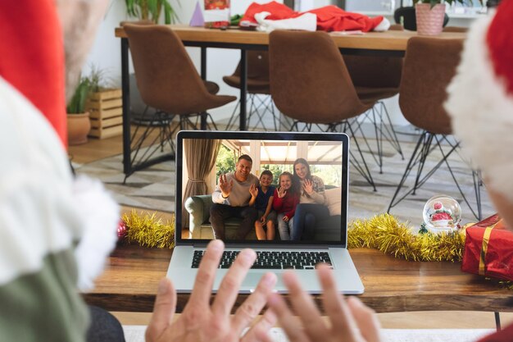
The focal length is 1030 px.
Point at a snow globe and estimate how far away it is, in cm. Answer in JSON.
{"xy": [442, 214], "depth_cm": 227.2}
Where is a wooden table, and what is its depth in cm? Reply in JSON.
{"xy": [369, 262], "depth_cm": 211.5}
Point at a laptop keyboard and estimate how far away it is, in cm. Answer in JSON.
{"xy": [274, 260], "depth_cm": 210.6}
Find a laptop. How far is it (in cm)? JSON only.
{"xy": [274, 248], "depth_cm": 216.9}
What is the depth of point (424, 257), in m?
2.129
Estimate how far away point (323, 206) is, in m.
2.176
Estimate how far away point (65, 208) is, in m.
1.149
